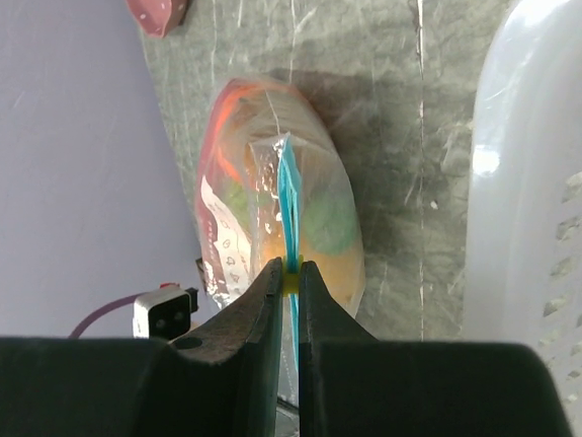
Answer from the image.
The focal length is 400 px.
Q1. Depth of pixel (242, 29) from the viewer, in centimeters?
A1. 33.8

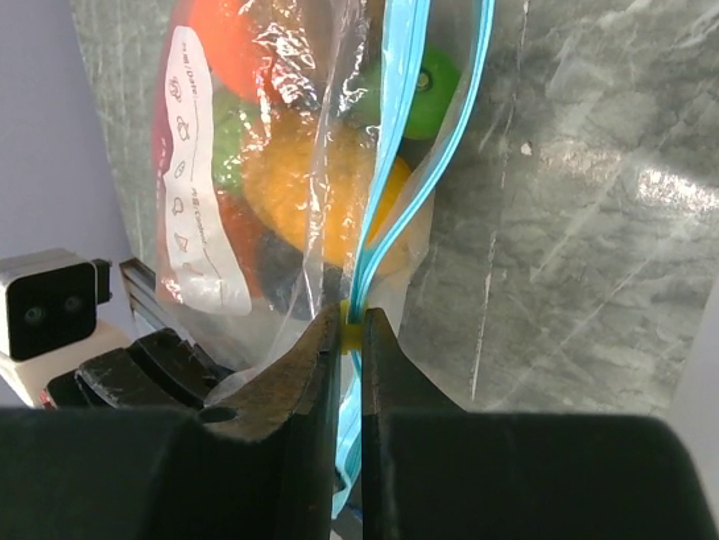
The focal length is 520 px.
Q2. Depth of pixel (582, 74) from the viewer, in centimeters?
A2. 18.5

